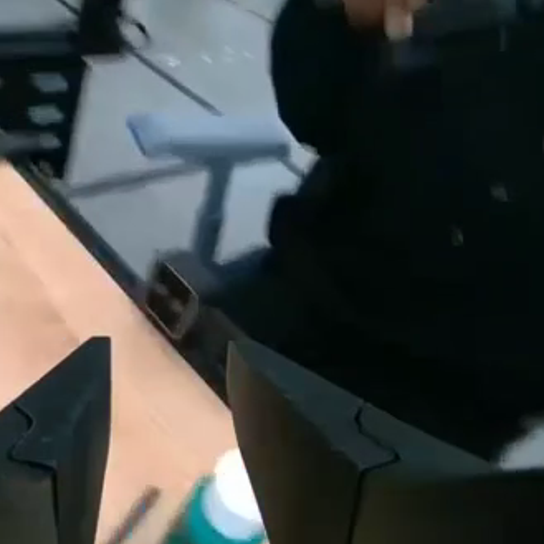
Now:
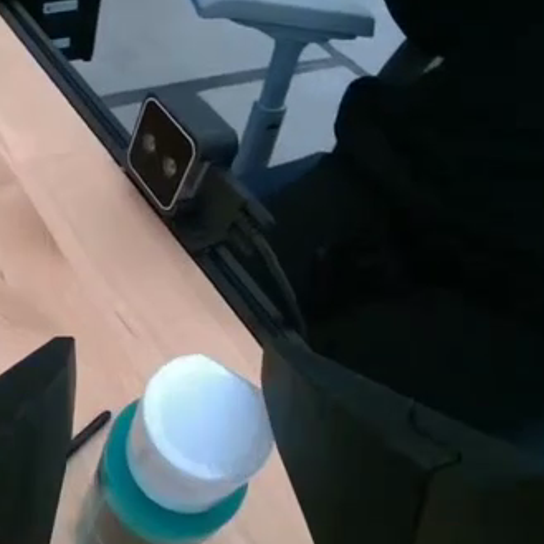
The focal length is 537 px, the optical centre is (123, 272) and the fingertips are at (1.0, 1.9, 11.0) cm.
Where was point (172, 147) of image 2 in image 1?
[178, 293]
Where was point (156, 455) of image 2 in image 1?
[221, 506]
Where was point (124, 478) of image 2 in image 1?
[203, 527]
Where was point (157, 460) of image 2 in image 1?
[222, 509]
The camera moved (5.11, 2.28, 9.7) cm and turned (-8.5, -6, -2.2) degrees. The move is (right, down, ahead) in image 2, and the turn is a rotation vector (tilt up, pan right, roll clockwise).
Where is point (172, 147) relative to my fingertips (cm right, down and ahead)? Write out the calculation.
In image 1: (178, 293)
Lens distortion: small
With the camera's turn undone = (178, 293) rotated by (8.5, 6, 2.2) degrees = (237, 216)
Disparity in y = 216 - 147 = 69 px
Pixels from centre = 216 - 272 = -56 px
Depth = (focal length · move down - pixels from centre · move ahead) / disparity = (537 · 2.28 - (-56) · 9.7) / 69 = (1224.36 - (-543.2)) / 69 = 1767.56 / 69 = 25.6 cm
Right of the camera = (x - centre x) · depth / focal length = (172 - 123) · 25.6 / 537 = 2.3 cm
Down from the camera = (y - centre y) · depth / focal length = (147 - 272) · 25.6 / 537 = -6.0 cm
Offset = (right, down, depth) - fingertips = (2.3, -6.0, 25.6) - (1.0, 1.9, 11.0) = (1.3, -7.9, 14.6) cm
Between the fingers? no
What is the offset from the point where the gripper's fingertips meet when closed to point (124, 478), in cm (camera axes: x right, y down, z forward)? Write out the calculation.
In image 1: (203, 527)
Lens distortion: small
With the camera's turn undone = (203, 527) rotated by (8.5, 6, 2.2) degrees = (247, 443)
Disparity in x = 247 - 124 = 123 px
Pixels from centre = 247 - 123 = 124 px
Depth = (focal length · move right - pixels from centre · move ahead) / disparity = (537 · 5.11 - 124 · 9.7) / 123 = (2744.07 - 1202.8) / 123 = 1541.27 / 123 = 12.5 cm
Right of the camera = (x - centre x) · depth / focal length = (124 - 123) · 12.5 / 537 = 0.0 cm
Down from the camera = (y - centre y) · depth / focal length = (478 - 272) · 12.5 / 537 = 4.8 cm
Offset = (right, down, depth) - fingertips = (0.0, 4.8, 12.5) - (1.0, 1.9, 11.0) = (-1.0, 2.9, 1.5) cm
Between the fingers? no
